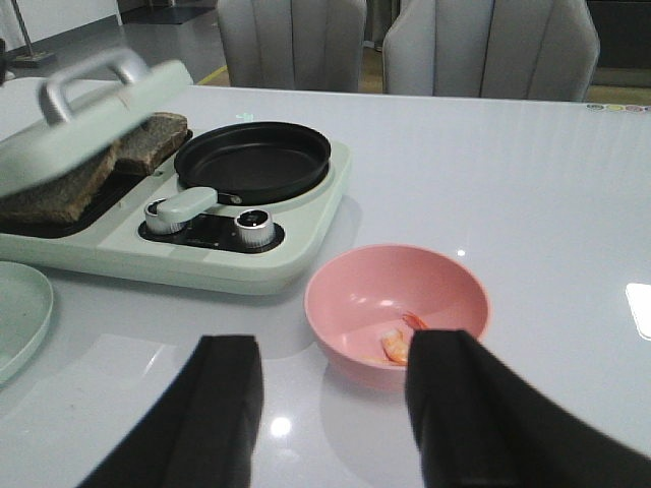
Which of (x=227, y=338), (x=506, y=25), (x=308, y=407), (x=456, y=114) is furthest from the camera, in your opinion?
(x=506, y=25)

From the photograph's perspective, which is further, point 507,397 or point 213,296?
point 213,296

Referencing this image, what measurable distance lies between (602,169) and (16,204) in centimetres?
66.2

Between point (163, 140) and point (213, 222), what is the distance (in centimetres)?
17.4

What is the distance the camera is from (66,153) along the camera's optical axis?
369 millimetres

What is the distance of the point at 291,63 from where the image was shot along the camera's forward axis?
178.1 centimetres

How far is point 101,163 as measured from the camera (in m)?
0.504

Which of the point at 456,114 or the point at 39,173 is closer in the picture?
the point at 39,173

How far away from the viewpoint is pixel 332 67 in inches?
68.21

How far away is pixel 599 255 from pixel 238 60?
144.5 centimetres

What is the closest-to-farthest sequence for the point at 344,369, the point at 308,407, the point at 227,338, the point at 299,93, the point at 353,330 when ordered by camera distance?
the point at 227,338 < the point at 344,369 < the point at 308,407 < the point at 353,330 < the point at 299,93

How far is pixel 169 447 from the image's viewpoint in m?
0.073

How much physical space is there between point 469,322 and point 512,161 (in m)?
0.364

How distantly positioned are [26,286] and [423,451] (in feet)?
1.535

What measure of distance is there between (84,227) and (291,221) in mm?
186

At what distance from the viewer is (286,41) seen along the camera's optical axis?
174.1 cm

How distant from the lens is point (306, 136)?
1.878 feet

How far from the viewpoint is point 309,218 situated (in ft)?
1.495

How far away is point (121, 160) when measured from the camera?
530mm

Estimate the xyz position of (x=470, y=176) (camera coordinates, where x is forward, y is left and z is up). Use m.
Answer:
(0.633, -0.186, 0.070)

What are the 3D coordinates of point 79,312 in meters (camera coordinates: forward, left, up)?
(0.448, 0.216, -0.071)

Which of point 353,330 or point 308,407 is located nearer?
point 308,407

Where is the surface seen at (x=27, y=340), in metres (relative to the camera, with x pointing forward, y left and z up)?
(0.414, 0.242, -0.088)
